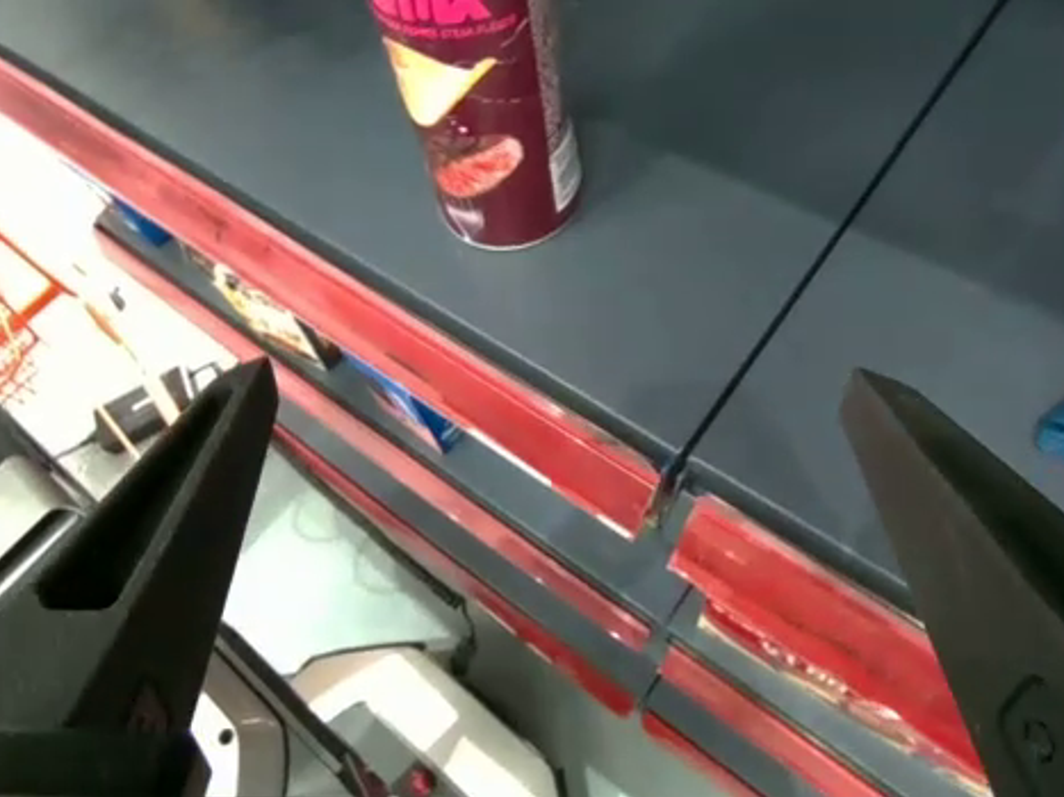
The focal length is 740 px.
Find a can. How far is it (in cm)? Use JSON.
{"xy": [472, 46], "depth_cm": 24.2}
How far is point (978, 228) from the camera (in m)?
0.301
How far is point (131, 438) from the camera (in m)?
1.455
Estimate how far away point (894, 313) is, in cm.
29.1
